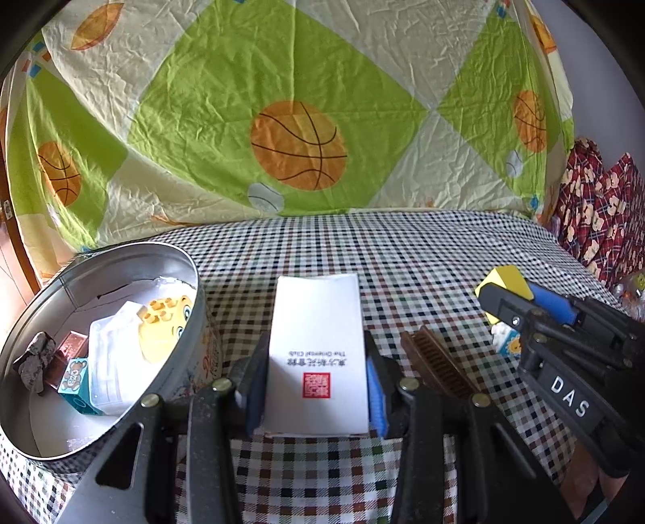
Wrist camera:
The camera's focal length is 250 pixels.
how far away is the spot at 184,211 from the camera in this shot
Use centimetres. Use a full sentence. From the viewpoint of this photo, the spot at 184,211 is 40.4 cm away.
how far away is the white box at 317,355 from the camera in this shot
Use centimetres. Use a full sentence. From the viewpoint of this photo, the white box at 317,355 is 9.7 cm away.
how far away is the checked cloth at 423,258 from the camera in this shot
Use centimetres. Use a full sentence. From the viewpoint of this photo, the checked cloth at 423,258 is 31.1 cm away.
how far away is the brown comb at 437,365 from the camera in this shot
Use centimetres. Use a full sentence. From the viewpoint of this photo, the brown comb at 437,365 is 16.0 cm away.
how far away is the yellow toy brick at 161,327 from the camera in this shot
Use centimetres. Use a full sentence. From the viewpoint of this photo, the yellow toy brick at 161,327 is 15.6 cm away.
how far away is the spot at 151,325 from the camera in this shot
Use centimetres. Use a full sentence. From the viewpoint of this photo, the spot at 151,325 is 15.6 cm away.
